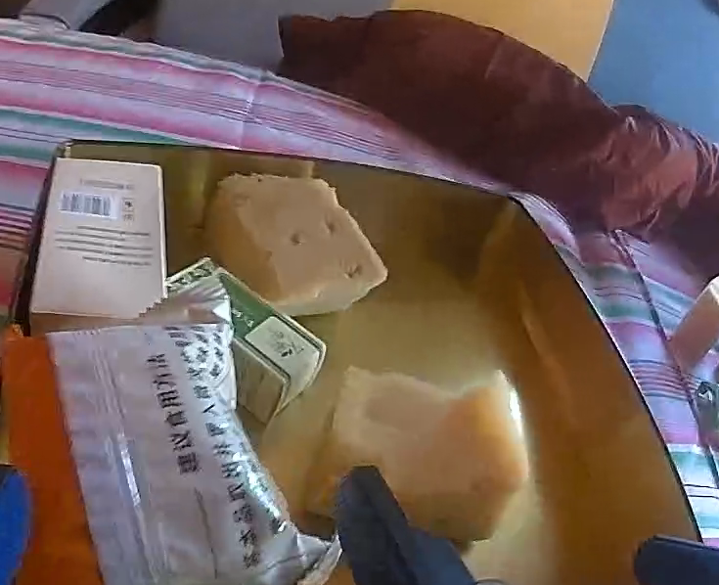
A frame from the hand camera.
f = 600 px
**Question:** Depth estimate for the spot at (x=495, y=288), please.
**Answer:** 37.6 cm

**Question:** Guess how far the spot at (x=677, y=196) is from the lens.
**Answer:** 52.0 cm

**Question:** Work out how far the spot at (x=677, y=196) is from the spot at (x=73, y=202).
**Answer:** 52.3 cm

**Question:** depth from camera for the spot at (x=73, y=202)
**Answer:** 22.7 cm

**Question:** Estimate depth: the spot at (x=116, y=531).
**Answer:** 11.1 cm

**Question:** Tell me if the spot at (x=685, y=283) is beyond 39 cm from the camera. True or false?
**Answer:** true

